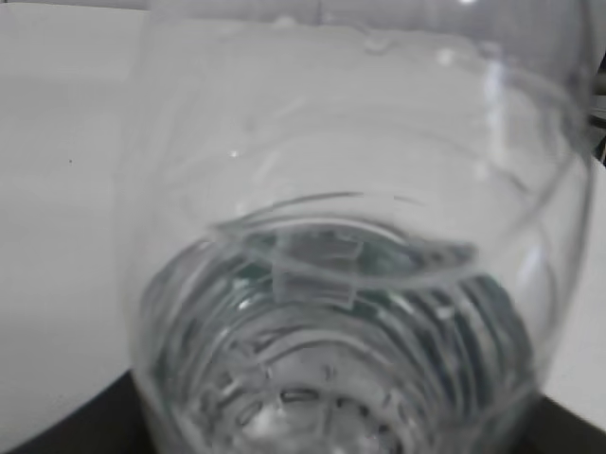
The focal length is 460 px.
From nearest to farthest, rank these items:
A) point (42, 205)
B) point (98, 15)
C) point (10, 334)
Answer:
point (10, 334), point (42, 205), point (98, 15)

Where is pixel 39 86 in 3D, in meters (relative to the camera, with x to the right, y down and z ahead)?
(-0.193, -0.091, 0.344)

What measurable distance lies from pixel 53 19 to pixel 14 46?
0.088m

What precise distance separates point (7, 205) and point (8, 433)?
4.98 inches

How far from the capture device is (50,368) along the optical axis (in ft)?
0.520

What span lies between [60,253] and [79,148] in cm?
9.7

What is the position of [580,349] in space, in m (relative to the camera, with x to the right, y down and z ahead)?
(0.107, 0.053, 0.181)

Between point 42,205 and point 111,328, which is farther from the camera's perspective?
point 42,205

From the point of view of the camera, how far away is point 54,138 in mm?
284

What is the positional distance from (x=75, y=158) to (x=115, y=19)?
287 mm

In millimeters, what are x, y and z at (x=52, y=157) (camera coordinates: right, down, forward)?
(-143, -31, 267)

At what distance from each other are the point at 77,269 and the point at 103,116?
0.489ft

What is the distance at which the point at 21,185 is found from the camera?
0.796 ft

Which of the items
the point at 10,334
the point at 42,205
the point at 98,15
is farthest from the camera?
the point at 98,15

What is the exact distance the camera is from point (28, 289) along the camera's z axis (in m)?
0.186

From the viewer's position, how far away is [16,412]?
14.5 centimetres

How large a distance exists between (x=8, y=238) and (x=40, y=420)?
9.8 cm

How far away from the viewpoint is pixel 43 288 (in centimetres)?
18.7

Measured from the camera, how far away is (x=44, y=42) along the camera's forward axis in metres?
0.423

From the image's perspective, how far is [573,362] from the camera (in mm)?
176

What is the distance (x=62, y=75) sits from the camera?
14.31 inches

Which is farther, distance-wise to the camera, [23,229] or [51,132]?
[51,132]

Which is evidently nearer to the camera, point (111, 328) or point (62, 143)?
point (111, 328)
